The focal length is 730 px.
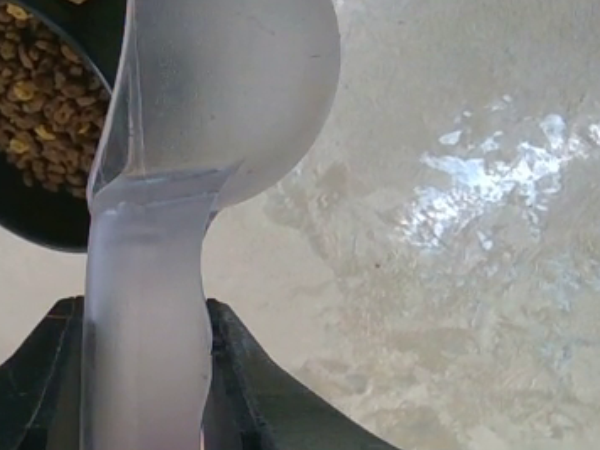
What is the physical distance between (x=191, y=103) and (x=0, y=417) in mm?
73

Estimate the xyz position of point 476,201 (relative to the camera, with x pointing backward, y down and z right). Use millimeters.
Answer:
(-286, -9, 63)

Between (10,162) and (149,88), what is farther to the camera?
(10,162)

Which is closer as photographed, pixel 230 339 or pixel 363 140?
pixel 230 339

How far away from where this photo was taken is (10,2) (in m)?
0.233

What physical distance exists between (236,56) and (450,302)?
206mm

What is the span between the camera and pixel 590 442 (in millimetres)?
343

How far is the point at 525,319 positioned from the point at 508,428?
72 mm

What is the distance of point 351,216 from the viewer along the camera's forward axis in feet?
1.027

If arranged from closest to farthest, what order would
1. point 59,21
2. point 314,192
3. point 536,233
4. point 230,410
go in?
point 230,410 < point 59,21 < point 536,233 < point 314,192

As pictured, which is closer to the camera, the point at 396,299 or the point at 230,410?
the point at 230,410

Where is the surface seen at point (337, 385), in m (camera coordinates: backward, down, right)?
(-0.387, 0.082, 0.018)

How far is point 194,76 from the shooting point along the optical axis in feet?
0.447

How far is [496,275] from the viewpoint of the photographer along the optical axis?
30.4cm

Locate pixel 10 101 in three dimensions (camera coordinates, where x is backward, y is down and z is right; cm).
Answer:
(-28.7, -5.1, -11.9)

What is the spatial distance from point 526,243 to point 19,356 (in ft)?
0.736

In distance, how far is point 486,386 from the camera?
1.135ft

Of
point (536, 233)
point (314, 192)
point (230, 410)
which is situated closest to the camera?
point (230, 410)

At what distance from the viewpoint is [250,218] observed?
1.100ft

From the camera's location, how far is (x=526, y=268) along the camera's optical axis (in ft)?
0.977

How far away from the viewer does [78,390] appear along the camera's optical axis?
4.19 inches

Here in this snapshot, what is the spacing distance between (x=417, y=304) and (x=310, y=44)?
0.199 meters

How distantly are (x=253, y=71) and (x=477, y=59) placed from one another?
0.426 feet
